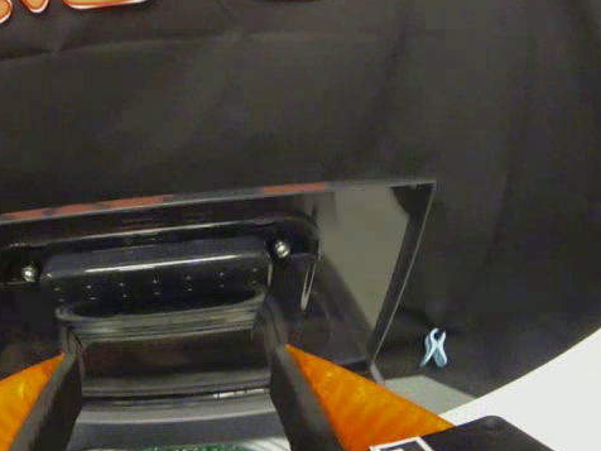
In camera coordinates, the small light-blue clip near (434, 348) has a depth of 118.8cm.
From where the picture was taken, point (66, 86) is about 61.3cm away.
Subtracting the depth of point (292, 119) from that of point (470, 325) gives 44.2cm.
